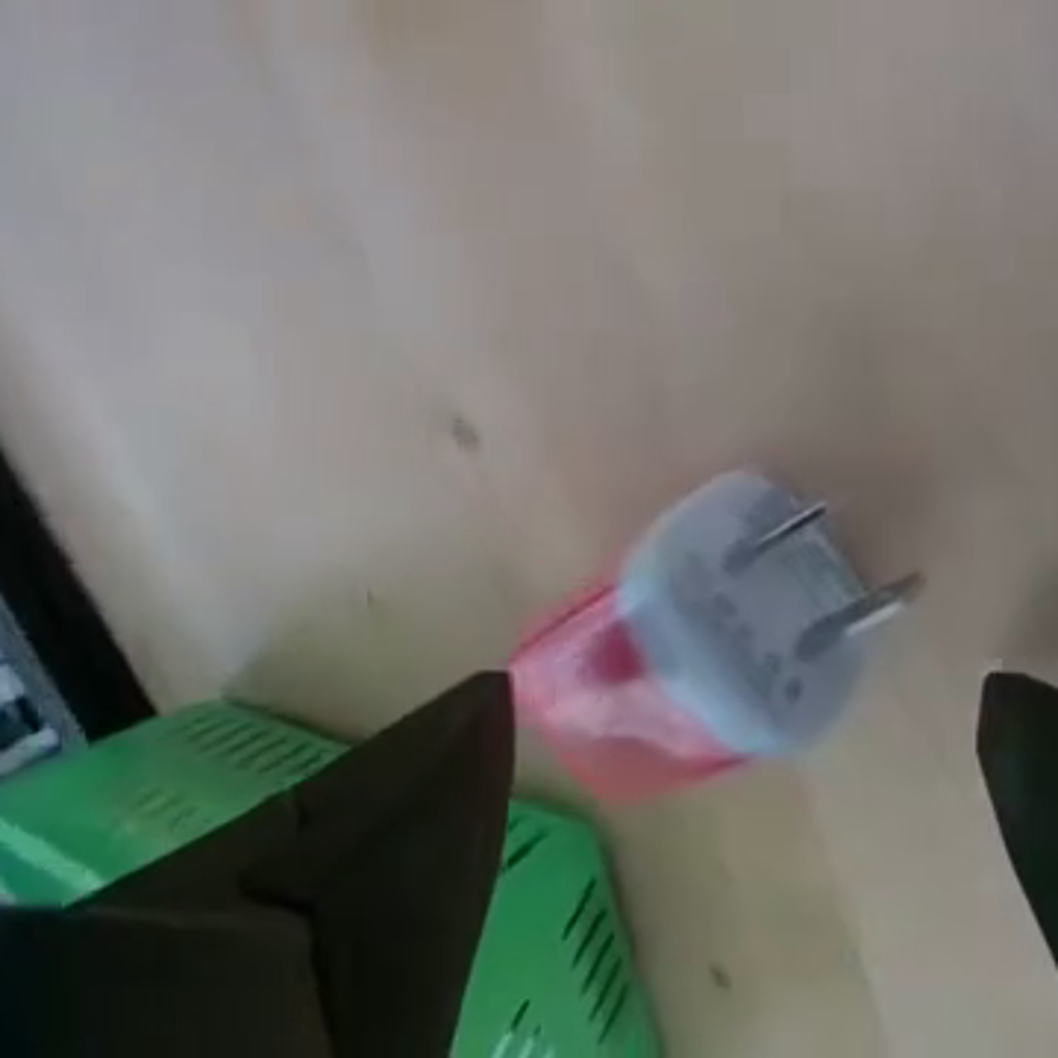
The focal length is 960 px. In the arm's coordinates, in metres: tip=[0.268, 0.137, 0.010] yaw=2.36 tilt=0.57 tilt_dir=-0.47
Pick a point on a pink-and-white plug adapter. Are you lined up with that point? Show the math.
Pink-and-white plug adapter: at (724, 633)
Where the gripper would land: (745, 706)
Gap right in the picture ≈ -0.002 m
Gap up in the picture ≈ 0.011 m
Picture right, in the arm's axes = (cos(yaw), sin(yaw)) = (cos(2.36), sin(2.36)) = (-0.710, 0.704)
Picture up, in the arm's axes = (-sin(yaw), cos(yaw)) = (-0.704, -0.710)
Move = gap right * picture right + gap up * picture up = -0.002 * (-0.710, 0.704) + 0.011 * (-0.704, -0.710) = (-0.006, -0.009) m
New position = tip + move = (0.268, 0.137) + (-0.006, -0.009) = (0.262, 0.128) m
Length of the move = sqrt((-0.006)^2 + (-0.009)^2) = 0.011 m
Lined up (within 0.02 m)? 0.011 < 0.02, so yes
